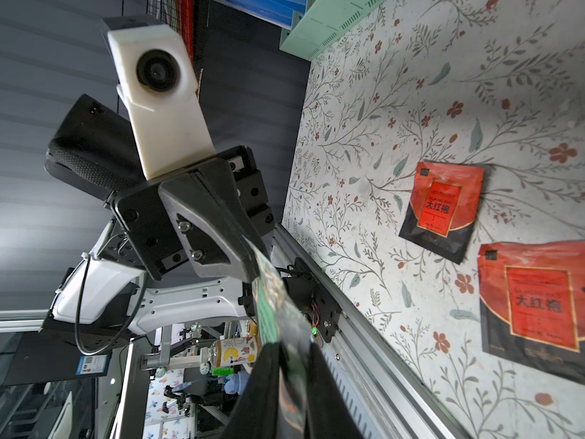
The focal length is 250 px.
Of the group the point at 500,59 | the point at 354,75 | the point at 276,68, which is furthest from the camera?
the point at 276,68

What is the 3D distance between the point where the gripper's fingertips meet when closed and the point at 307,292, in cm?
40.6

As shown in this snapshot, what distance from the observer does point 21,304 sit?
60.7cm

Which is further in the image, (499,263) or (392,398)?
(392,398)

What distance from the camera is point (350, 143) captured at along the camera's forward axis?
440mm

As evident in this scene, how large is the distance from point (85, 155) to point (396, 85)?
1.218ft

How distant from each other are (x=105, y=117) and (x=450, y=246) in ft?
1.108

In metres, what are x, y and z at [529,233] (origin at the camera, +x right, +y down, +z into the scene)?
(0.189, 0.011, 0.196)

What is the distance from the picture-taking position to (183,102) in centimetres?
14.9

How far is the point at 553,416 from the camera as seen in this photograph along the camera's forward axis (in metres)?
0.176

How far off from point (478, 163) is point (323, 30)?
1.380 feet

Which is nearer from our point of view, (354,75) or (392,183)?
(392,183)

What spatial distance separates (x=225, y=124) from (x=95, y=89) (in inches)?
11.06

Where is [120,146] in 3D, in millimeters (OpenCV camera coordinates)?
(-144, -58, 206)

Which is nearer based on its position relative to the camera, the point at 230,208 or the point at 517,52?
the point at 230,208

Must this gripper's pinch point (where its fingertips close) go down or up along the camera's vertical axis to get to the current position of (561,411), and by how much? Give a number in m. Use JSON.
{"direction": "down", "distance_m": 0.074}

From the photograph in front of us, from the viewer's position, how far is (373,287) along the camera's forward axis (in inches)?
13.91

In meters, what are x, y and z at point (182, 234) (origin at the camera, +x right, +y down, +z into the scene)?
(-0.071, 0.009, 0.159)

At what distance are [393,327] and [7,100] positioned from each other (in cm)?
81.7

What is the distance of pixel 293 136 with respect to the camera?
711 millimetres

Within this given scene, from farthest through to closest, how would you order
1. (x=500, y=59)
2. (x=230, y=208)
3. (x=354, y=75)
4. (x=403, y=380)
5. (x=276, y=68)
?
(x=276, y=68), (x=354, y=75), (x=403, y=380), (x=500, y=59), (x=230, y=208)

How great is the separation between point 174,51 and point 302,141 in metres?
0.529

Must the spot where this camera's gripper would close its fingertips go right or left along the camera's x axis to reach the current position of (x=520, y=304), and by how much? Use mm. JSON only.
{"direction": "right", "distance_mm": 180}

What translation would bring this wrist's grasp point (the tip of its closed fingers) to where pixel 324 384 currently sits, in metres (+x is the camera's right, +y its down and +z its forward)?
(0.008, -0.009, -0.031)

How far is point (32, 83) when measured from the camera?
0.503m

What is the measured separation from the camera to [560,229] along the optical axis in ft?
0.586

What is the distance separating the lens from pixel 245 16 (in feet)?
1.939
